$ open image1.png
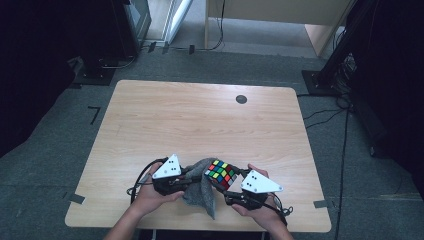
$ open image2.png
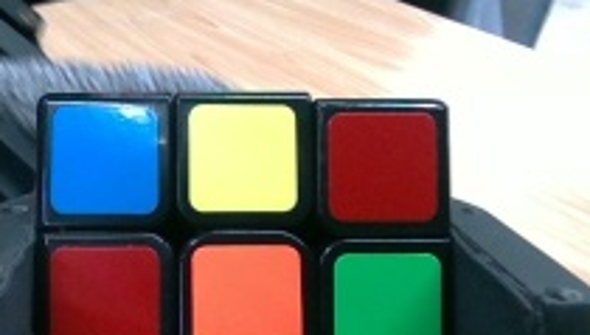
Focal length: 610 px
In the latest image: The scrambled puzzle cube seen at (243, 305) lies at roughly 8.2 centimetres from the camera.
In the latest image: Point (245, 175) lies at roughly 8.4 centimetres from the camera.
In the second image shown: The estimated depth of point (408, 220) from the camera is 8.9 centimetres.
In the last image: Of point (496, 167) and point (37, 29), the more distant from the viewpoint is point (496, 167).
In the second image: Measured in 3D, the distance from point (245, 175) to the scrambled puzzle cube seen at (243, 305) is 1.8 centimetres.
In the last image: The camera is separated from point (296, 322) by 8.4 centimetres.
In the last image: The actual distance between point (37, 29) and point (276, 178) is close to 12.7 centimetres.
